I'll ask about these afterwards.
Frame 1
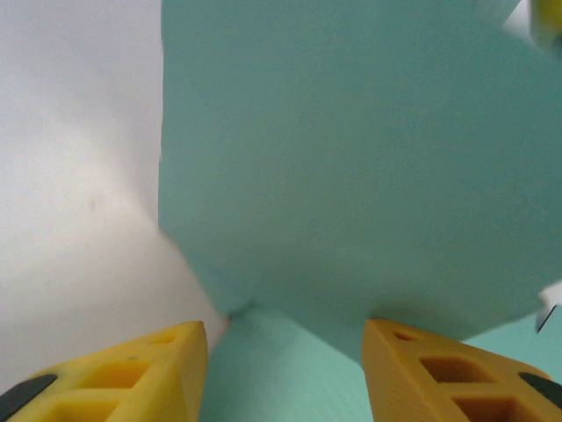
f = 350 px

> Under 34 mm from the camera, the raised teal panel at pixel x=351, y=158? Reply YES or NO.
NO
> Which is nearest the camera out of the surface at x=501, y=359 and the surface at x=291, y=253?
The surface at x=501, y=359.
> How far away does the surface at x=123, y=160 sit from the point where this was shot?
Looks like 122 mm.
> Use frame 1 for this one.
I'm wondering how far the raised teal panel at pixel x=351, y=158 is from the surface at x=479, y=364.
Just about 47 mm.
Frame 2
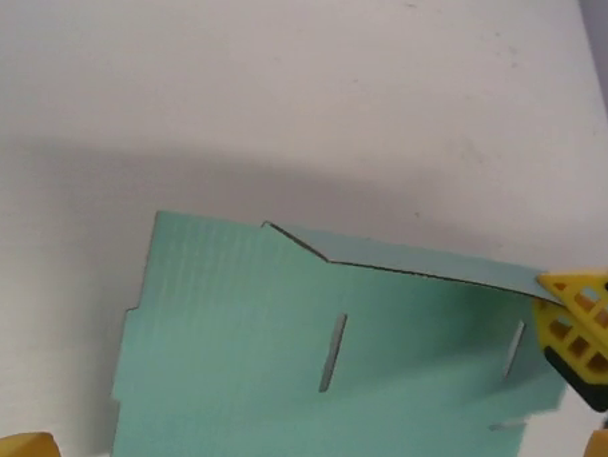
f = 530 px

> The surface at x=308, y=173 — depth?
288 mm.
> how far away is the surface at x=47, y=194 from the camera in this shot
It's about 195 mm away.
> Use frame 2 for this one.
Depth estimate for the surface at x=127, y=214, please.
Depth: 214 mm.
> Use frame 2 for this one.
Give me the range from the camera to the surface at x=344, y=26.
It's roughly 339 mm from the lens.
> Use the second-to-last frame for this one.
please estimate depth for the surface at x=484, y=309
Roughly 76 mm from the viewpoint.
